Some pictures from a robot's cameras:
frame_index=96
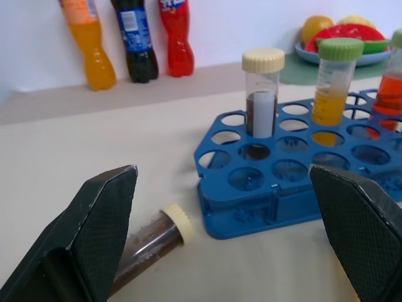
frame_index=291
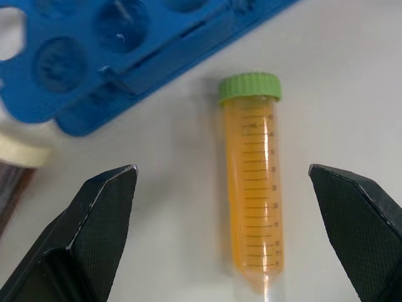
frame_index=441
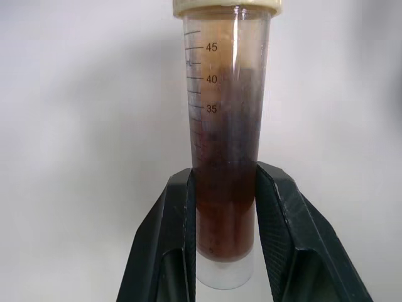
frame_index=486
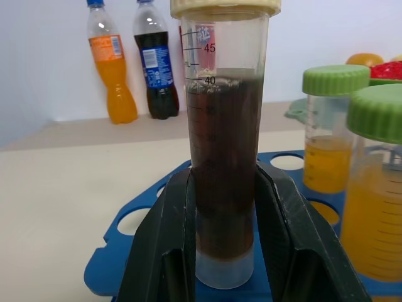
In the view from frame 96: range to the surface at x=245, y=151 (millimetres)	234
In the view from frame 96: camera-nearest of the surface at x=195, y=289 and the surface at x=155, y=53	surface at x=195, y=289
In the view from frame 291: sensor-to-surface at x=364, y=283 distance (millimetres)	68
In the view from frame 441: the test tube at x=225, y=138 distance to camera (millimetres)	83
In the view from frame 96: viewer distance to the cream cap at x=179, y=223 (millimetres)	182
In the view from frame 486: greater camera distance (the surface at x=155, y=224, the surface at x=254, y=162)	surface at x=254, y=162
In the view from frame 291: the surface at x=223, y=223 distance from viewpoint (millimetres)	153
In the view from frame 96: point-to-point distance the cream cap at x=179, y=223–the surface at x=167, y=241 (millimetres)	15
